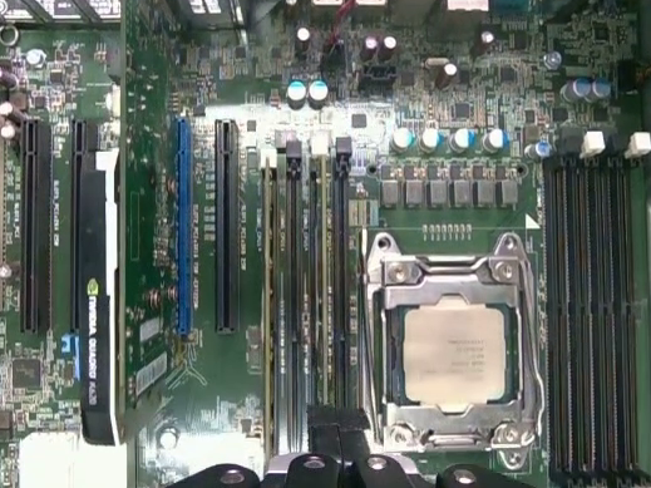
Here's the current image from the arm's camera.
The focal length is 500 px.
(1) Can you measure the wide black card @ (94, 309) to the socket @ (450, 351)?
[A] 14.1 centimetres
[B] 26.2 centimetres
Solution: [A]
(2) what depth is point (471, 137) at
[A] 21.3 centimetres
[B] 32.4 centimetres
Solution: [A]
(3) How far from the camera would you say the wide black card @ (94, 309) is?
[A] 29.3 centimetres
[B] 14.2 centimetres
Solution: [B]
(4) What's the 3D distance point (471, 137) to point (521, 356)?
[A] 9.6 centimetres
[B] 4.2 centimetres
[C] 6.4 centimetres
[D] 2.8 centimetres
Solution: [A]
